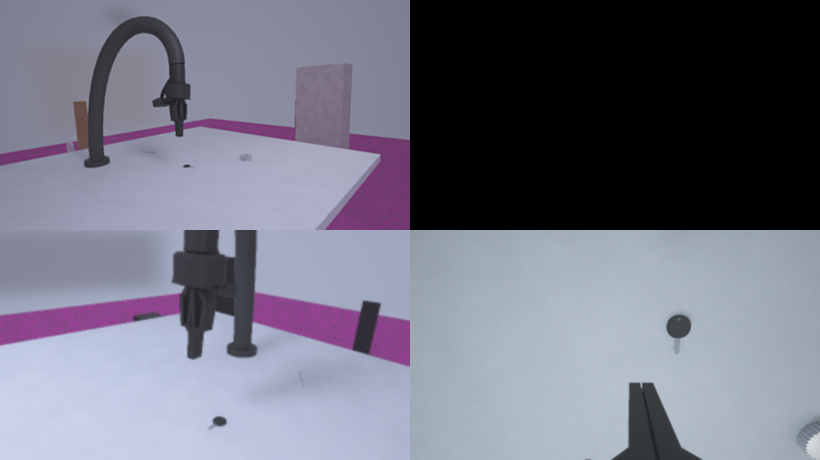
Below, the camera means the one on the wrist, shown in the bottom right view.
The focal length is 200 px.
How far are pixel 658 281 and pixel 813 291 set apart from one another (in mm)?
153

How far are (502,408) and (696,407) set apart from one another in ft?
0.84

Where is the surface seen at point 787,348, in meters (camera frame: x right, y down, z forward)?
(0.189, 0.004, 0.216)

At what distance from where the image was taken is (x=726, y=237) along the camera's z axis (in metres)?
0.19

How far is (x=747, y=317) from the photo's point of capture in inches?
8.22

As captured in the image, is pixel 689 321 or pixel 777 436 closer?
pixel 689 321

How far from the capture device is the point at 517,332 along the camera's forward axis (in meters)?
0.23

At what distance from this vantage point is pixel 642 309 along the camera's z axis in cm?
21.4

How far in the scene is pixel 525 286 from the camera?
216mm

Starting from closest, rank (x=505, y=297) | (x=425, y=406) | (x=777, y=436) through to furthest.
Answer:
(x=505, y=297), (x=777, y=436), (x=425, y=406)

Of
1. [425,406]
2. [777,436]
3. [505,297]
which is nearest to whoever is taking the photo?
[505,297]

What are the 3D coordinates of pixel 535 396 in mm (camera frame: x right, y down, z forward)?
(-103, 67, 258)

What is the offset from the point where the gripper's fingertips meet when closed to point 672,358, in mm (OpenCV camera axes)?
(53, -16, 117)

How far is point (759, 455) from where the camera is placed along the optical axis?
260mm

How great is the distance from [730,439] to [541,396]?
253mm

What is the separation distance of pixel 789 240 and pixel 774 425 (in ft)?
0.69

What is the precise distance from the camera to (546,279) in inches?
8.34

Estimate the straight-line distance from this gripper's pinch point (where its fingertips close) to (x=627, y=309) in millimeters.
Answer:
126

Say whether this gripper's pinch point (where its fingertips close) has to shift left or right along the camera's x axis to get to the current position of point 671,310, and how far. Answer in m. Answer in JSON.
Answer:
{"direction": "right", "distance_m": 0.046}

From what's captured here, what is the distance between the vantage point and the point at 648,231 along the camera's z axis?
191 millimetres

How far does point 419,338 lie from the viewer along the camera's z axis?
0.802ft

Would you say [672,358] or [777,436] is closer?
[672,358]

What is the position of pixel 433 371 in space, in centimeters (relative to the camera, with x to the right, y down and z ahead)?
(-23.7, 3.4, 25.7)

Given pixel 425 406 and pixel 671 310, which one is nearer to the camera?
pixel 671 310

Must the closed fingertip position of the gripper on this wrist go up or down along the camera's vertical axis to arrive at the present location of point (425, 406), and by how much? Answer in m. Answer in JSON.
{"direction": "down", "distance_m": 0.055}

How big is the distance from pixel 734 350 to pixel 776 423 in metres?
0.11

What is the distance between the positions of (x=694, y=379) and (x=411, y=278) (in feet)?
1.13
